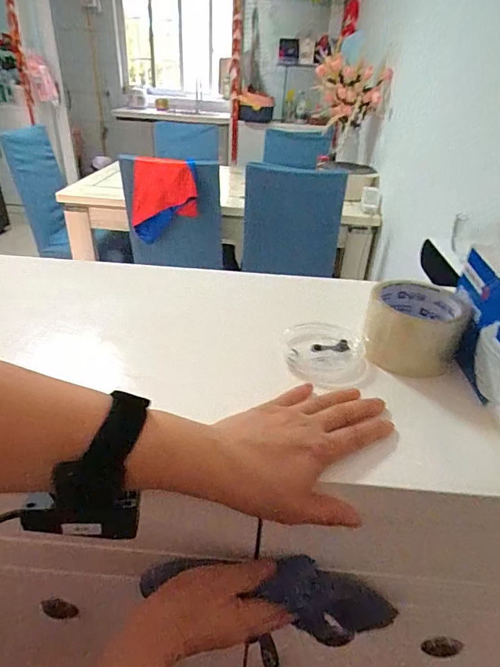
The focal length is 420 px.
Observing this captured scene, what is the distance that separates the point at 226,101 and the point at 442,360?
2.608 metres

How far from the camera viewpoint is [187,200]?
1344 millimetres

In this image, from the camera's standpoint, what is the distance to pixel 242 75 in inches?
86.27

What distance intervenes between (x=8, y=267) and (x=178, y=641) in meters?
0.495

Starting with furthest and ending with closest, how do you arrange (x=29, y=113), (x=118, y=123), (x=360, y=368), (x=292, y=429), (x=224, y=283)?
(x=118, y=123) → (x=29, y=113) → (x=224, y=283) → (x=360, y=368) → (x=292, y=429)

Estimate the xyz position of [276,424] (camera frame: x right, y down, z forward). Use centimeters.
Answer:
(1.9, 6.4, 29.5)

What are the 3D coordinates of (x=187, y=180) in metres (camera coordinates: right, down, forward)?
(-0.192, -0.471, 1.290)

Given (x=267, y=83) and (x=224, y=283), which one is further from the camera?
(x=267, y=83)

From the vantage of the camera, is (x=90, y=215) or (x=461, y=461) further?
(x=90, y=215)

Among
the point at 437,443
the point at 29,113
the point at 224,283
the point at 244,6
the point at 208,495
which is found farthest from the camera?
the point at 29,113

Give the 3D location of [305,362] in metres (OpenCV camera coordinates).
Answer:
(0.052, 0.027, 0.391)

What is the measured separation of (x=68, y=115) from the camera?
6.691ft

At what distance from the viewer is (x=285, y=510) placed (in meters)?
0.276

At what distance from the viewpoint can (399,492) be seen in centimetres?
29.3

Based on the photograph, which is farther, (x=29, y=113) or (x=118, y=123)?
(x=118, y=123)

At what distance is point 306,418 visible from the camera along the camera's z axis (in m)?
0.308

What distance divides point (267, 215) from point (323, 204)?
0.201 m

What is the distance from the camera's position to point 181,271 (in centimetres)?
56.2

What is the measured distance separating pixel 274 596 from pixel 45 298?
0.481m

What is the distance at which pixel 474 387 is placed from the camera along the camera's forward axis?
37.6 cm

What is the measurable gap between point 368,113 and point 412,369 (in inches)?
63.56

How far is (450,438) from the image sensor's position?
335 mm
